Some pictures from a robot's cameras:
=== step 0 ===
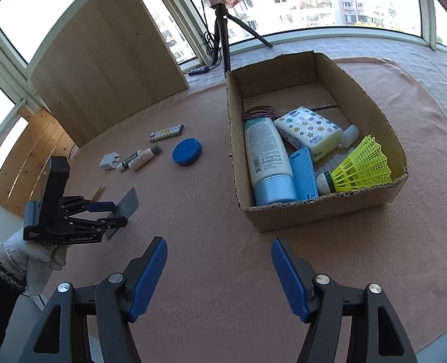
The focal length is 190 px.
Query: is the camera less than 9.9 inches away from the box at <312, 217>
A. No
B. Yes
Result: B.
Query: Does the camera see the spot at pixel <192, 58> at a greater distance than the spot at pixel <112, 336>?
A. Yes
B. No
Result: A.
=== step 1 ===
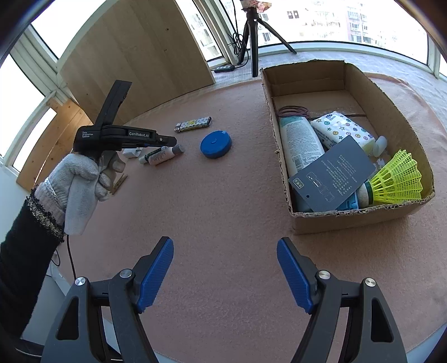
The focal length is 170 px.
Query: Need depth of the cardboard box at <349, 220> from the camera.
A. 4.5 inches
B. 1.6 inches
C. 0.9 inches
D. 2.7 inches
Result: A.
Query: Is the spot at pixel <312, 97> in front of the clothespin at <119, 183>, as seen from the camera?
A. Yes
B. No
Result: A.
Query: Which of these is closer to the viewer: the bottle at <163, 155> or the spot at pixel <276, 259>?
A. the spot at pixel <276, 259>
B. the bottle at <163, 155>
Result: A.
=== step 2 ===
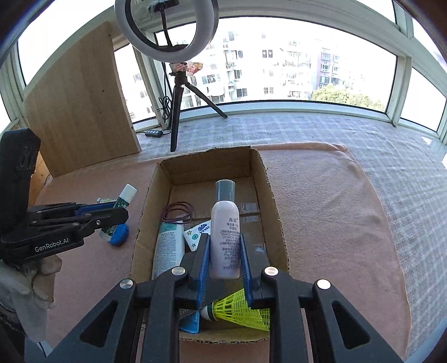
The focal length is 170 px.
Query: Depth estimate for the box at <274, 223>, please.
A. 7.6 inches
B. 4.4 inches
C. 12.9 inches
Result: A.
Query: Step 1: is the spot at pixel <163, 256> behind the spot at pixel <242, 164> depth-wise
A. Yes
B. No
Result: B.
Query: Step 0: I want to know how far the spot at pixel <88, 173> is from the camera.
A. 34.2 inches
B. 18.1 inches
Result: B.
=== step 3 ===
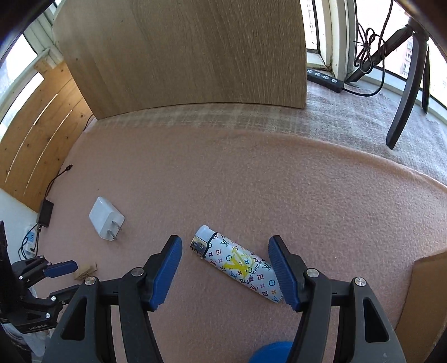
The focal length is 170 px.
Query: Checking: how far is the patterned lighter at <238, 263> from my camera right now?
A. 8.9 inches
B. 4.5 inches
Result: B.
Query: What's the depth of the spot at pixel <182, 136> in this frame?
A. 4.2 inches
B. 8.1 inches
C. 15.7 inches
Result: B.
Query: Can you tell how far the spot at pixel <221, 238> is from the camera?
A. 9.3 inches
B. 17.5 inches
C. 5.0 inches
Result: C.
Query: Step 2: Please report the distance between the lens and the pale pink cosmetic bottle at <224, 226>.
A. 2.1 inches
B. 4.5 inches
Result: B.
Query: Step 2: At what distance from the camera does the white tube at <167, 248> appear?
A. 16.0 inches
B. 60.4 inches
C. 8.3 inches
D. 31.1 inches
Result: C.
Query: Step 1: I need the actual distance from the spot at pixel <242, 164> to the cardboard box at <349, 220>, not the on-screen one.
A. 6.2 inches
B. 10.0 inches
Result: A.
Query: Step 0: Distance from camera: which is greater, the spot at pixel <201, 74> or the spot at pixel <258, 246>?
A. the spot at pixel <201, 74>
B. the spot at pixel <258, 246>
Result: A.
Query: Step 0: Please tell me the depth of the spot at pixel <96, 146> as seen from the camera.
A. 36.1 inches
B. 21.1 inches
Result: B.
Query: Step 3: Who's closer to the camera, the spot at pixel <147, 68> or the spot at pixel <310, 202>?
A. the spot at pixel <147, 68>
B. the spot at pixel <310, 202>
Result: B.
